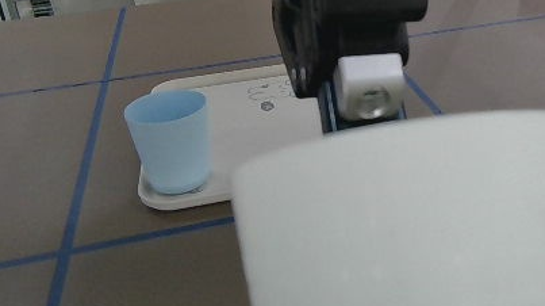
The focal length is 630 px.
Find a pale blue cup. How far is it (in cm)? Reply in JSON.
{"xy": [168, 121], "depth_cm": 62.3}
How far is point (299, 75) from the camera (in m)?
0.230
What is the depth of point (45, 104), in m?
0.827
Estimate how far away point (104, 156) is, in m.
0.692
